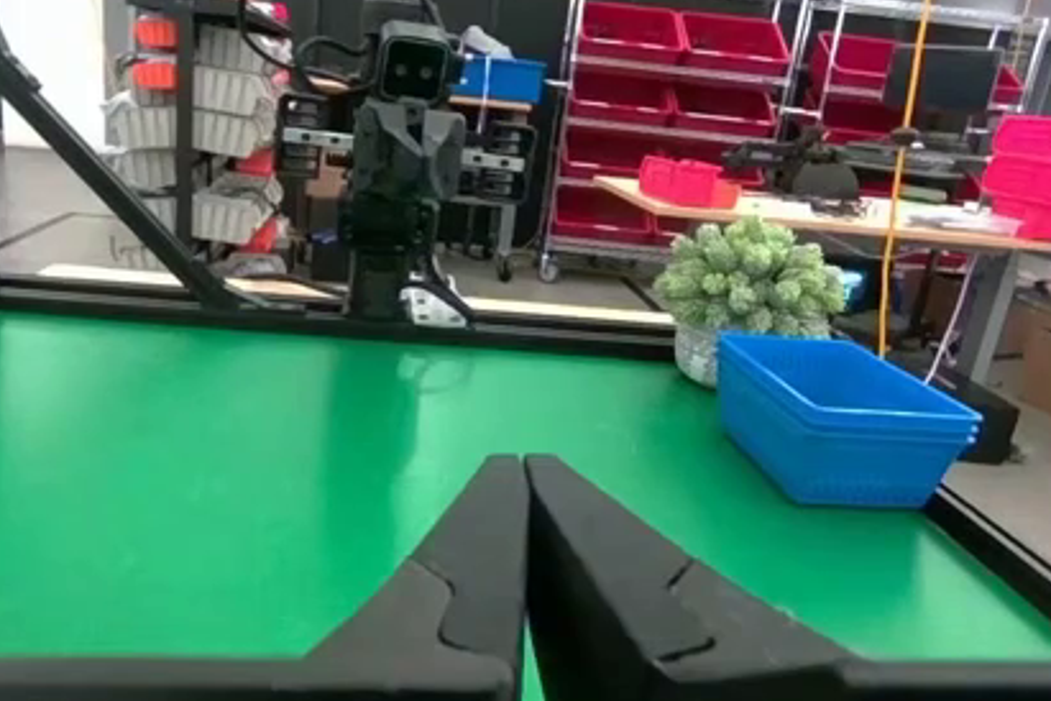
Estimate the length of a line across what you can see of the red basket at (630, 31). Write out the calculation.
Actual size ~ 53.7 cm
Edge pixels: (583, 26), (682, 39)
Apparent size = sqrt((682 - 583)**2 + (39 - 26)**2) = 100 px
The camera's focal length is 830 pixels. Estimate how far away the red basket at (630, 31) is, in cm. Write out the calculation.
Depth = focal length * actual size / apparent size = 830 * 53.7 / 100 = 445.7 cm
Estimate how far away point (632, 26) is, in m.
4.458
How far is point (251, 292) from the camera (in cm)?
81.4
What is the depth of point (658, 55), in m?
4.426
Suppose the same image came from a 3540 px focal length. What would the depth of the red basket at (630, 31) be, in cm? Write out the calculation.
Depth = focal length * actual size / apparent size = 3540 * 53.7 / 100 = 1901.0 cm
